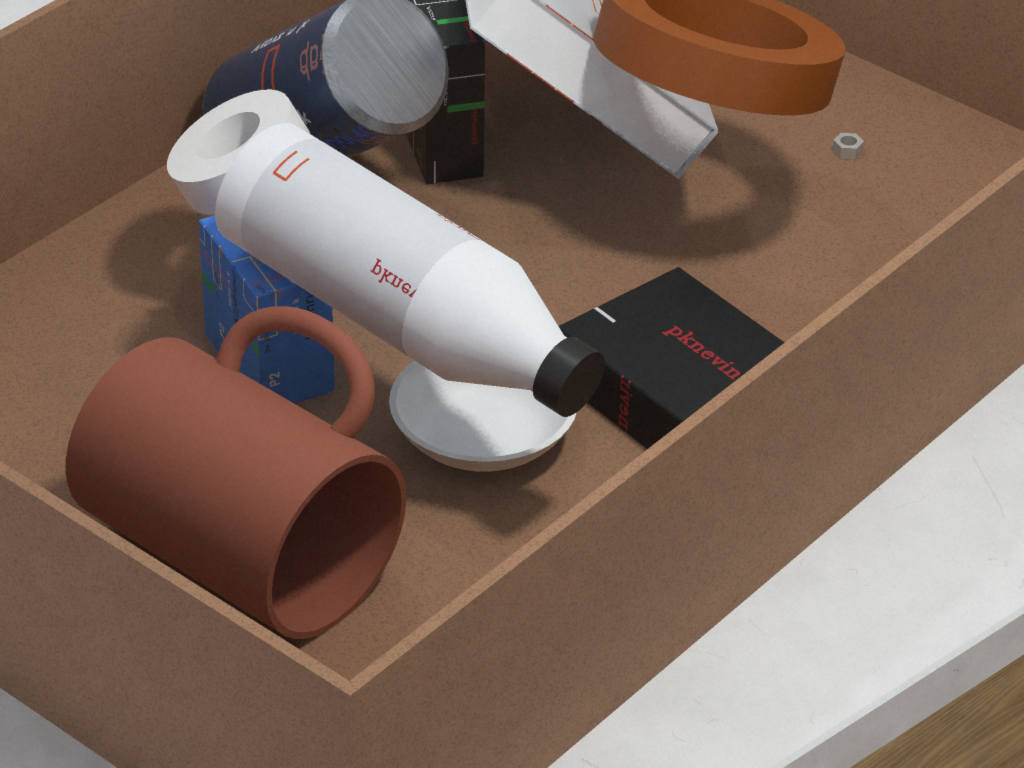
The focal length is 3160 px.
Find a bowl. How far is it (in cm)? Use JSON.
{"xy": [472, 421], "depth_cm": 137.1}
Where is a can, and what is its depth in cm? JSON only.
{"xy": [347, 72], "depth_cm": 140.2}
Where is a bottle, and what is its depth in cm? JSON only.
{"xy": [399, 269], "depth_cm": 128.1}
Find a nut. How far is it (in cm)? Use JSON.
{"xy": [848, 146], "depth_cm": 153.4}
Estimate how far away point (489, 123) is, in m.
1.557
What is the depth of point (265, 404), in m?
1.260
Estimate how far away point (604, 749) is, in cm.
122.8
